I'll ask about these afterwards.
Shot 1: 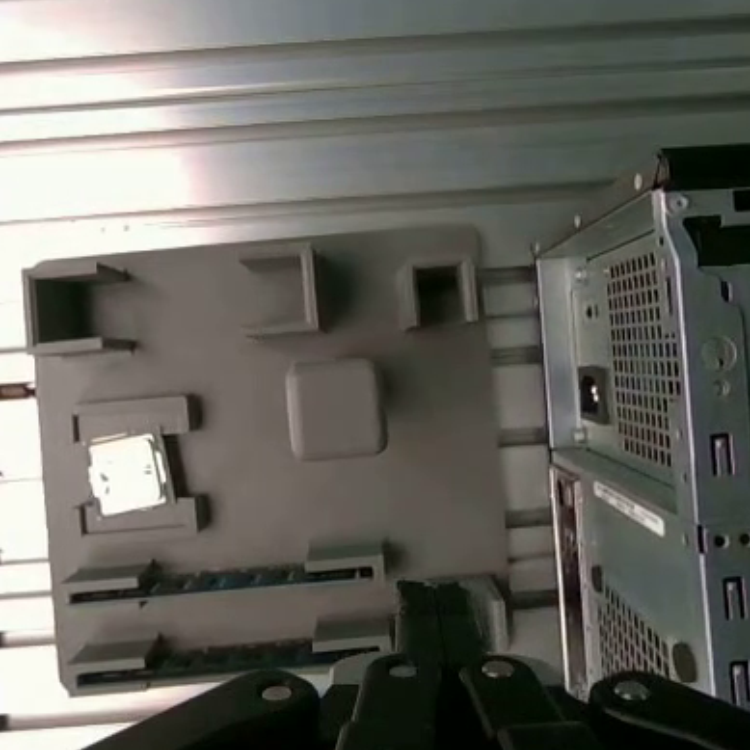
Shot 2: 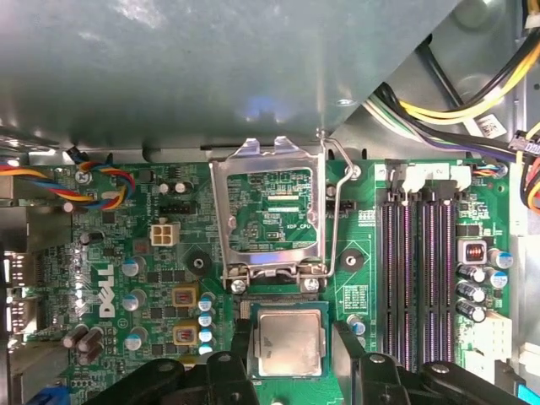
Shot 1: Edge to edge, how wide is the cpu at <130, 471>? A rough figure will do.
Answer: 37 millimeters wide.
